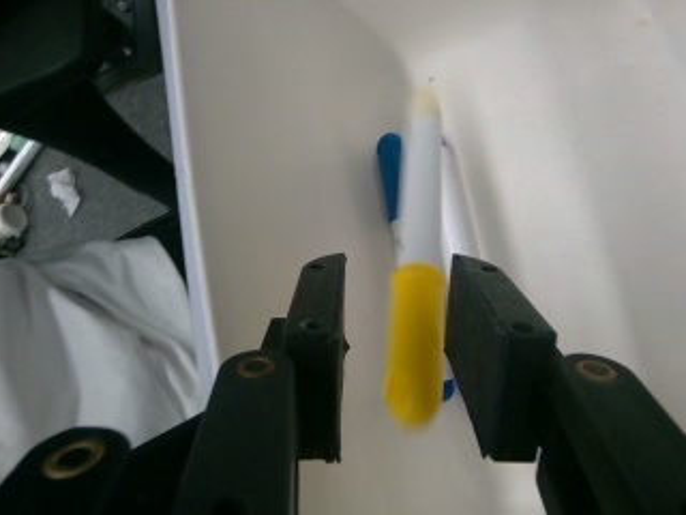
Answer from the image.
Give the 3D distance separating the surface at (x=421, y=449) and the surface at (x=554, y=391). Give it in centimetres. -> About 15.4cm, straight-line.
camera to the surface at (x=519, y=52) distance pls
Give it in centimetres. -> 22.9cm from the camera.
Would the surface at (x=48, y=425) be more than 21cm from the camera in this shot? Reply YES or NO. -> YES
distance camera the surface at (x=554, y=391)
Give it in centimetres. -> Roughly 6.9cm.
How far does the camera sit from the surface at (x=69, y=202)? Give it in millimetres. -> About 1254mm.
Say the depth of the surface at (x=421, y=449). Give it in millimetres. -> I'd estimate 208mm.
